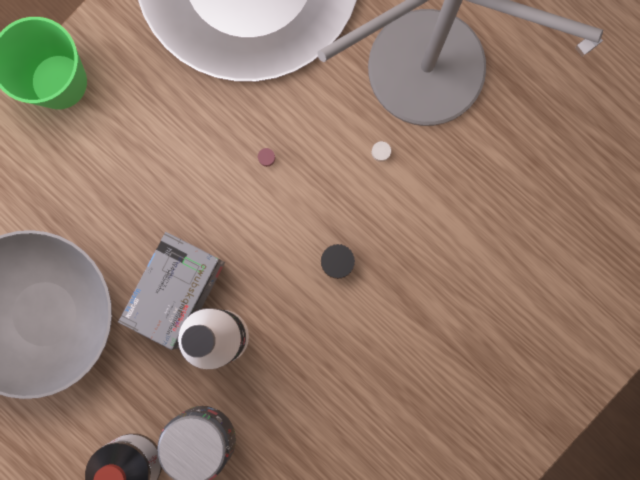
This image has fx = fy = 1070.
Input: What is the direct line distance between the surface at 41,381 and the box at 171,290? (Unit: mm) Reply in plain English.
Output: Around 182 millimeters, point to point.
Input: Estimate how far from the lens the cup at 41,64 is. (Unit: mm) Reply in plain English.
Output: Depth: 1229 millimeters.
Input: Depth estimate for the cap at 337,261, please. (Unit: mm) Reply in plain English.
Output: Approximately 1185 millimeters.
Input: Give the depth of the bowl at 48,314 relative to the camera. (Unit: mm) Reply in plain English.
Output: Around 1209 millimeters.
Input: Find the depth of the box at 171,290. (Unit: mm) Reply in plain English.
Output: 1139 millimeters.
